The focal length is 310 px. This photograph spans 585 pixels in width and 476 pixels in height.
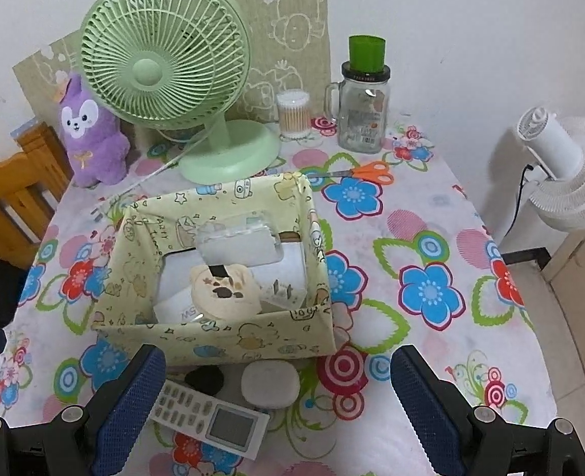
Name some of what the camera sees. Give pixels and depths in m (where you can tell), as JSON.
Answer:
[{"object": "white oval case", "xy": [269, 384], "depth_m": 0.255}, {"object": "green desk fan", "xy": [163, 62], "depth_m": 0.271}, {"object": "white floor fan", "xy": [569, 170]}, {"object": "purple plush", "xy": [89, 131], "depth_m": 0.428}, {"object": "cotton-swab jar", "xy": [293, 111], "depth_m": 0.486}, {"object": "pale yellow patterned fabric box", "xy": [127, 266], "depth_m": 0.274}]

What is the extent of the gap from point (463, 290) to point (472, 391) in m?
0.117

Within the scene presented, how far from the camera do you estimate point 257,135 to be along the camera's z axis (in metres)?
0.503

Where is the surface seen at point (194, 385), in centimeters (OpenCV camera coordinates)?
(-9.5, 14.2, 26.9)

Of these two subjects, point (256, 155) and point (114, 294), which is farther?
point (256, 155)

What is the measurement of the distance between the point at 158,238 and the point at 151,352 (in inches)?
10.61

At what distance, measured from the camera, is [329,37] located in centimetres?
46.3

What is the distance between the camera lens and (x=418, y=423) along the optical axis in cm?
8.1

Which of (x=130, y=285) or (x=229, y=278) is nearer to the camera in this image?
(x=130, y=285)

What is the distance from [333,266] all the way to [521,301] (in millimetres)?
242

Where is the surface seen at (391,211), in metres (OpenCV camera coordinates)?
(0.132, -0.037, 0.402)

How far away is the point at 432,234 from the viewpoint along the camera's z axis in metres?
0.372

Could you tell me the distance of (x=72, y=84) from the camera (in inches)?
15.93

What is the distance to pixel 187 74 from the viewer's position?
289mm

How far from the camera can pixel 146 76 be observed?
279 millimetres

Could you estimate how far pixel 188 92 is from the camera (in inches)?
12.14

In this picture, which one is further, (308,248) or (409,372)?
(308,248)

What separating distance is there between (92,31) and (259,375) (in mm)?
402
